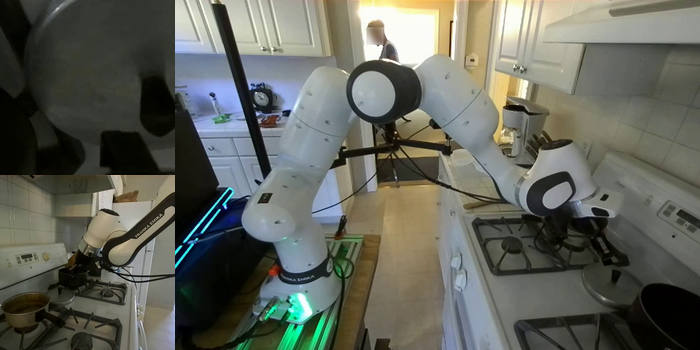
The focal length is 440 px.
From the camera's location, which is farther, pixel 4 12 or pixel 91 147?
pixel 91 147

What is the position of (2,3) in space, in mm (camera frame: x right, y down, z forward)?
(-51, -50, 263)

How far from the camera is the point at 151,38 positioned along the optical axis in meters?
0.253

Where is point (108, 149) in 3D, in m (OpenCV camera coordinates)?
(0.007, 0.022, 0.155)

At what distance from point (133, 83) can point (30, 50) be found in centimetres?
6.6

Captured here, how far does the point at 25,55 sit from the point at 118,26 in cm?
6.2

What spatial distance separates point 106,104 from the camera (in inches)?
11.31

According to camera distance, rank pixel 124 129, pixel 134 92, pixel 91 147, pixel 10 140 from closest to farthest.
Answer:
pixel 10 140
pixel 134 92
pixel 124 129
pixel 91 147

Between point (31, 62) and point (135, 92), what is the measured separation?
0.221 ft

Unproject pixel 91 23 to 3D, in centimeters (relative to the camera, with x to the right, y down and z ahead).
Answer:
(0.1, -3.5, 24.6)

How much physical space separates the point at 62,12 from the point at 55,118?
8.2 centimetres

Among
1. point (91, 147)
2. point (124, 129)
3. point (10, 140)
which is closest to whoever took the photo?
point (10, 140)

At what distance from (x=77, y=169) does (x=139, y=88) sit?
14.7 centimetres

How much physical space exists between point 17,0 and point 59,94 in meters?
0.063

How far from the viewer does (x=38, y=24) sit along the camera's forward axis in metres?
0.252

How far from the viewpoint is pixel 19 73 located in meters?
0.319

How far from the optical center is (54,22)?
0.246m

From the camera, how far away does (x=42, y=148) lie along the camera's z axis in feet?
1.292

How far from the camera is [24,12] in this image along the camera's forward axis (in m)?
0.273

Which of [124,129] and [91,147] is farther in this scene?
[91,147]

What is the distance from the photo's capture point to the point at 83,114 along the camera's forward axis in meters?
0.293

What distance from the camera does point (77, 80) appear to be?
273mm
